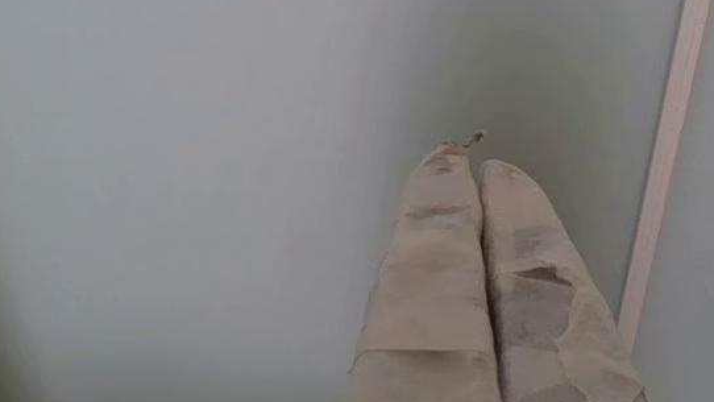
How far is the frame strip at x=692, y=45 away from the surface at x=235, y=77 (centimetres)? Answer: 25.1 cm
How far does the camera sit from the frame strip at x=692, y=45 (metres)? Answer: 0.448 m
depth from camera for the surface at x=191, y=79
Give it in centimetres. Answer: 49.3 cm
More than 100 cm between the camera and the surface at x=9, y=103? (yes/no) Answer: no
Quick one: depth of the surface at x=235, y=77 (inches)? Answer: 19.2 in
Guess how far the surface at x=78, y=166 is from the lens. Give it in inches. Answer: 20.9 in
